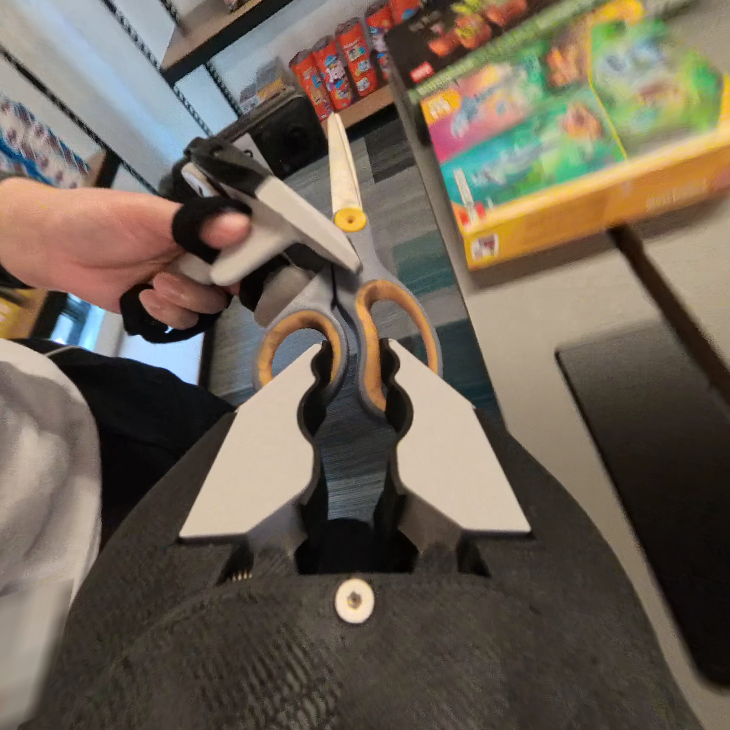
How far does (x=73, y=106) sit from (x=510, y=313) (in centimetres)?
302.2

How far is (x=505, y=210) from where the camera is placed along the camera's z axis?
0.348 meters

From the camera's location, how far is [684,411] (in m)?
0.274

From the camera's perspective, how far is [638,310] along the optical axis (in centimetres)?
31.9

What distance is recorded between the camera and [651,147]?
1.034 feet

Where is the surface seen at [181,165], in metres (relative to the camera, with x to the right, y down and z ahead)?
(-0.119, -0.129, 0.214)

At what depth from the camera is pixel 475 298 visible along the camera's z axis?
38.9 cm

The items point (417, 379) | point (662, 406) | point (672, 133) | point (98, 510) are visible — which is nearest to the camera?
point (417, 379)

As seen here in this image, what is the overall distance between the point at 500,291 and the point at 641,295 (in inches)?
5.04

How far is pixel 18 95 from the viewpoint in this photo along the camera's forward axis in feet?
5.618

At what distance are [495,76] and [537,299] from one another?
1.054 feet

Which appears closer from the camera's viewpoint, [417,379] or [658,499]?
[417,379]

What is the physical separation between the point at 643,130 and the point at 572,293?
162mm

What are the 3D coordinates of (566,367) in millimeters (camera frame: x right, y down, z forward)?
(195, 3, 321)

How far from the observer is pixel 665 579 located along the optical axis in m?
0.236

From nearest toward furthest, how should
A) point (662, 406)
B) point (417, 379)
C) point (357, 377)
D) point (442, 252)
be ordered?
point (417, 379) < point (357, 377) < point (662, 406) < point (442, 252)

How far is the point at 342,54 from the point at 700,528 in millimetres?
2335

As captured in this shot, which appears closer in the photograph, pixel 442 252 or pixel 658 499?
pixel 658 499

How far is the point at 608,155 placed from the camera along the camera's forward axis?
12.95 inches

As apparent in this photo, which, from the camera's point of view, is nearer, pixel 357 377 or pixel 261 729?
pixel 261 729

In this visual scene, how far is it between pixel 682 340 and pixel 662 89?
0.840 ft

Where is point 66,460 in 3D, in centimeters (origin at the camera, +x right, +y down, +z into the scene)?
(-21.5, 6.9, 23.2)

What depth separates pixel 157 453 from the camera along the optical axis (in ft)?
0.978
